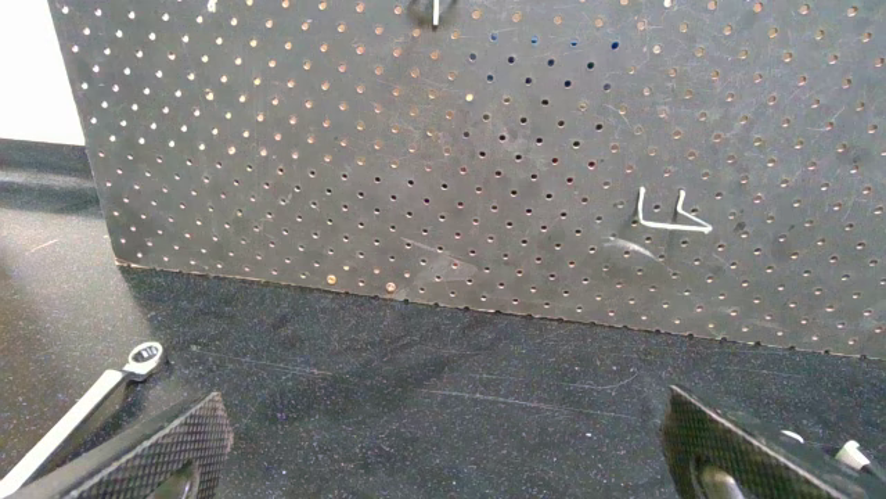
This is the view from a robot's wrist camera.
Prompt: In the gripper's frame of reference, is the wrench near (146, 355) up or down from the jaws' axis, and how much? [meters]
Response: down by 0.135

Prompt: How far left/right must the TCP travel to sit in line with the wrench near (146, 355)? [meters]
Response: left by 0.217

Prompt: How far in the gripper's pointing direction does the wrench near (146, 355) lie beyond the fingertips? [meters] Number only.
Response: 0.167

